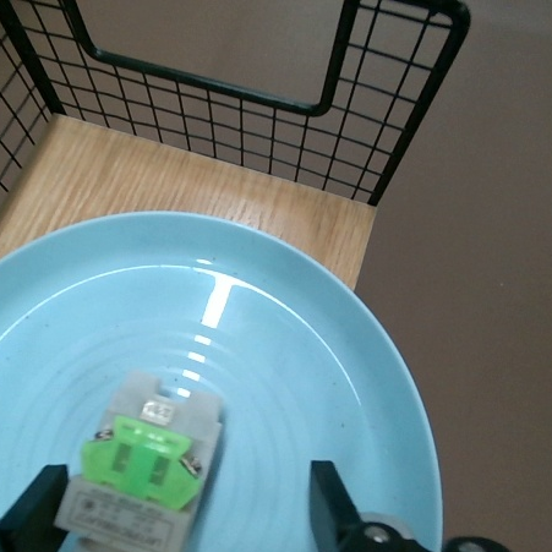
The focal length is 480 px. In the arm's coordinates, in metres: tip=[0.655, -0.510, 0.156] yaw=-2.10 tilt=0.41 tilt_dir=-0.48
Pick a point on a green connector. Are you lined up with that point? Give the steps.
Green connector: pixel (143, 477)
Spot straight below the gripper: (191, 478)
Gap right in the image: about -0.013 m
Gap up in the image: about 0.002 m
Image right, in the arm's axes = (cos(yaw), sin(yaw)) = (cos(-2.10), sin(-2.10)) = (-0.505, -0.863)
Image up, in the arm's axes = (-sin(yaw), cos(yaw)) = (0.863, -0.505)
Move = gap right * image right + gap up * image up = -0.013 * (-0.505, -0.863) + 0.002 * (0.863, -0.505) = (0.008, 0.010) m
Goal = tip + move = (0.655, -0.510) + (0.008, 0.010) = (0.663, -0.500) m
Distance to move = sqrt(0.008^2 + 0.010^2) = 0.013 m
Lined up (within 0.02 m)? 0.013 < 0.02, so yes
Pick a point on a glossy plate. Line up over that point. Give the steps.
Glossy plate: pixel (315, 355)
Spot straight below the gripper: (191, 478)
Gap right in the image: about 0.046 m
Gap up in the image: about 0.042 m
Image right, in the arm's axes = (cos(yaw), sin(yaw)) = (cos(-2.10), sin(-2.10)) = (-0.505, -0.863)
Image up, in the arm's axes = (-sin(yaw), cos(yaw)) = (0.863, -0.505)
Move = gap right * image right + gap up * image up = 0.046 * (-0.505, -0.863) + 0.042 * (0.863, -0.505) = (0.013, -0.061) m
Goal = tip + move = (0.655, -0.510) + (0.013, -0.061) = (0.668, -0.571) m
Distance to move = sqrt(0.013^2 + (-0.061)^2) = 0.062 m
Already lined up (within 0.02 m)? 0.062 >= 0.02, so no
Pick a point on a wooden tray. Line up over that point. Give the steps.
Wooden tray: pixel (195, 191)
Spot straight below the gripper: (191, 478)
Gap right in the image: about 0.002 m
Gap up in the image: about 0.116 m
Image right, in the arm's axes = (cos(yaw), sin(yaw)) = (cos(-2.10), sin(-2.10)) = (-0.505, -0.863)
Image up, in the arm's axes = (-sin(yaw), cos(yaw)) = (0.863, -0.505)
Move = gap right * image right + gap up * image up = 0.002 * (-0.505, -0.863) + 0.116 * (0.863, -0.505) = (0.099, -0.060) m
Goal = tip + move = (0.655, -0.510) + (0.099, -0.060) = (0.754, -0.570) m
Distance to move = sqrt(0.099^2 + (-0.060)^2) = 0.116 m
Already lined up (within 0.02 m)? 0.116 >= 0.02, so no
